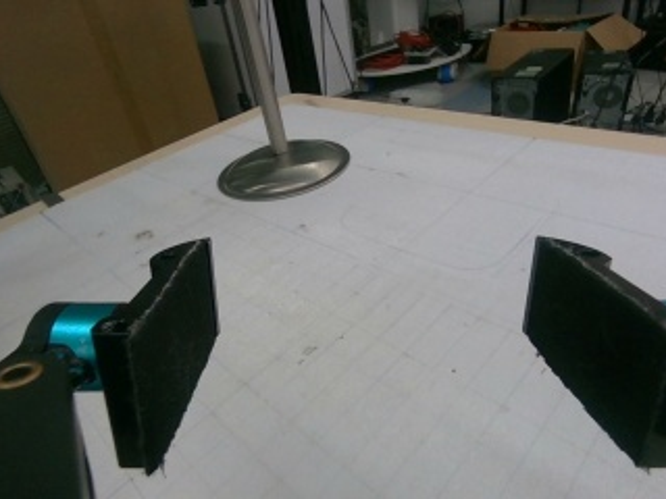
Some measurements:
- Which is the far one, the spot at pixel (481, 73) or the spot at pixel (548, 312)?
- The spot at pixel (481, 73)
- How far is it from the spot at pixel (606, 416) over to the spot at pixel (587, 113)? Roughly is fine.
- 1.8m
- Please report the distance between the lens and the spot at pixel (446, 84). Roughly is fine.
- 2.8m
